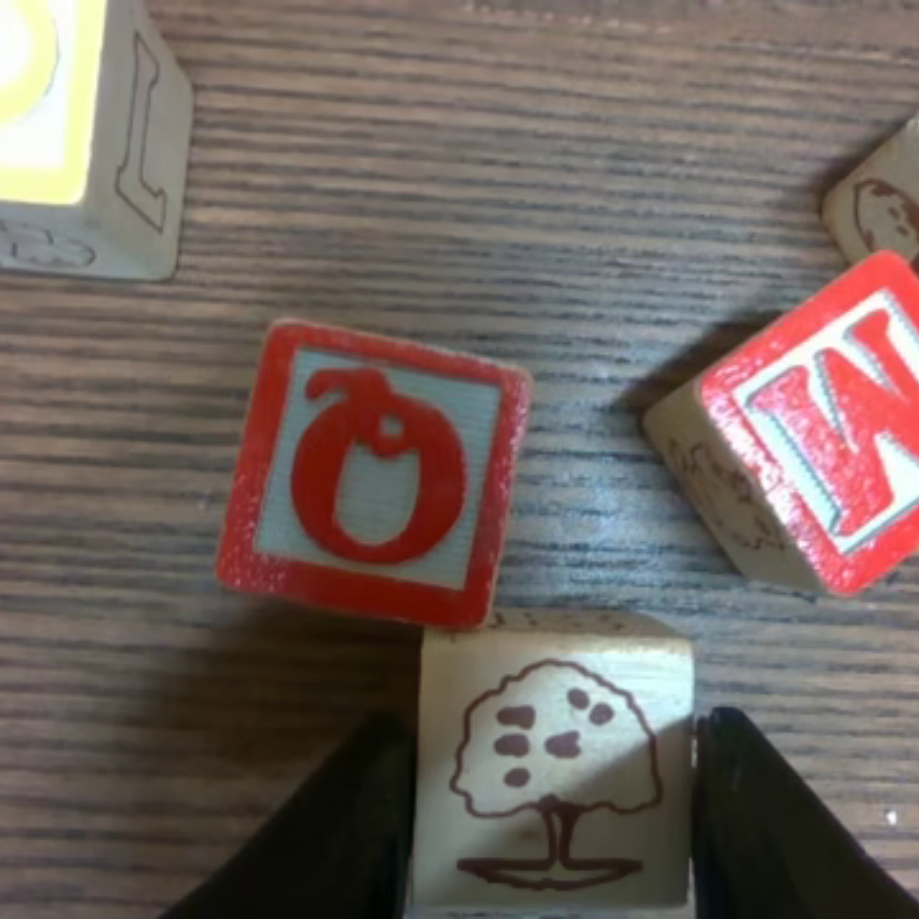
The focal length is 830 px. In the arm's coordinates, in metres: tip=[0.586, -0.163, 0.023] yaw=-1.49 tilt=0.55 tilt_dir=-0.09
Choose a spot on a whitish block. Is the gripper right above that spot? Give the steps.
Whitish block: at (552, 802)
Spot straight below the gripper: (533, 754)
Error right in the picture ≈ 0.001 m
Error up in the picture ≈ -0.003 m
Picture right, in the arm's axes = (cos(yaw), sin(yaw)) = (cos(-1.49), sin(-1.49)) = (0.081, -0.997)
Picture up, in the arm's axes = (-sin(yaw), cos(yaw)) = (0.997, 0.081)
Move = error right · picture right + error up · picture up = 0.001 · (0.081, -0.997) + (-0.003) · (0.997, 0.081) = (-0.003, -0.001) m
Target = tip + move = (0.586, -0.163) + (-0.003, -0.001) = (0.583, -0.164) m
Distance to move = √((-0.003)² + (-0.001)²) = 0.003 m
Lined up (within 0.02 m)? 0.003 < 0.02, so yes
